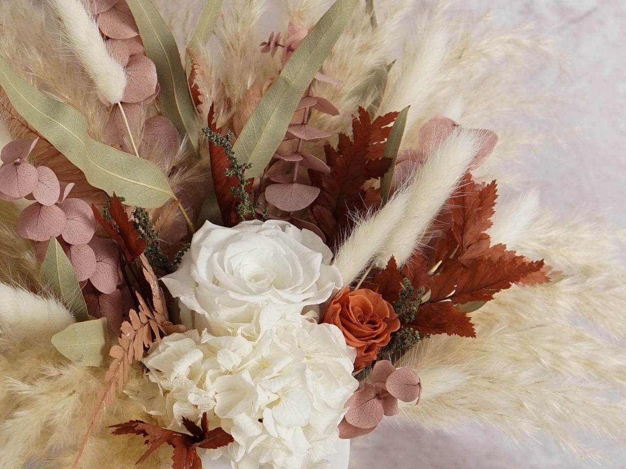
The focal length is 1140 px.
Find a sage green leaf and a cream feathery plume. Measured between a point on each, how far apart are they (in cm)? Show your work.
Sage green leaf: at (302, 70), depth ~ 49.3 cm
Cream feathery plume: at (430, 194), depth ~ 47.7 cm
Difference in the image plane ~ 7.6 cm
Depth difference = 49.3 - 47.7 = 1.6 cm
Straight-line distance = sqrt(difference in the image plane**2 + depth difference**2) = sqrt(7.6**2 + 1.6**2) = 7.8 cm
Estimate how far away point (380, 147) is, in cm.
51.2
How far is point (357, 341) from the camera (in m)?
0.468
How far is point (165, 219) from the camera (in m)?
0.503
